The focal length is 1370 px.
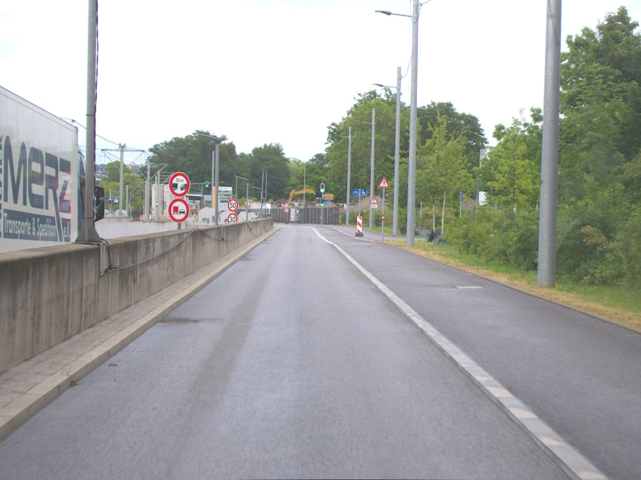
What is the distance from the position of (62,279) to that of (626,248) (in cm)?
1546

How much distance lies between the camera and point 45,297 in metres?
12.8

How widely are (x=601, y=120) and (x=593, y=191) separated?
4170mm

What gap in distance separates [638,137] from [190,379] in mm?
26730

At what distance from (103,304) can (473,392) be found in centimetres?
631

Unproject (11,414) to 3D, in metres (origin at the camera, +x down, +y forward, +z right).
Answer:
(1.17, 9.29, -2.09)

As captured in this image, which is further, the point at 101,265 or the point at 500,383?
the point at 101,265

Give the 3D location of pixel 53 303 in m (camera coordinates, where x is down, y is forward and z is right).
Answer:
(0.60, 13.13, -2.55)

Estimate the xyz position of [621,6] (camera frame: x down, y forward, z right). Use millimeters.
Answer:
(-7808, 45945, 10114)

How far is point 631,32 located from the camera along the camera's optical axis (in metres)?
44.9

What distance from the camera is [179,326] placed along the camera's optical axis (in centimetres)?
1696

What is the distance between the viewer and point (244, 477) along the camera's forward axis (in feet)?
25.1

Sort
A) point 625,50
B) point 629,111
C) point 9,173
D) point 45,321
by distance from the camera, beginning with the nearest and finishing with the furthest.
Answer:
point 45,321
point 9,173
point 629,111
point 625,50

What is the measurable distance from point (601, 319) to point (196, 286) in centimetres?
830

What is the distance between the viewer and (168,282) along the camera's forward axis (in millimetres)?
23434

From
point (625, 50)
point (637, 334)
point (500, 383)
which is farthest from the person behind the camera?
point (625, 50)

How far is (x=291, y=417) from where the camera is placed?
9.83 metres

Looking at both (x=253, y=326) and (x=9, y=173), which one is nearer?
(x=253, y=326)

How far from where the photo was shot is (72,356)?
41.4ft

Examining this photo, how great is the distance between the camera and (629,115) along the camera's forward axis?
37929 mm

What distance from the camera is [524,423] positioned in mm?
9612

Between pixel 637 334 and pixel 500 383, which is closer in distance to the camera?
pixel 500 383

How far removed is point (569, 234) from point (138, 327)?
1437 centimetres
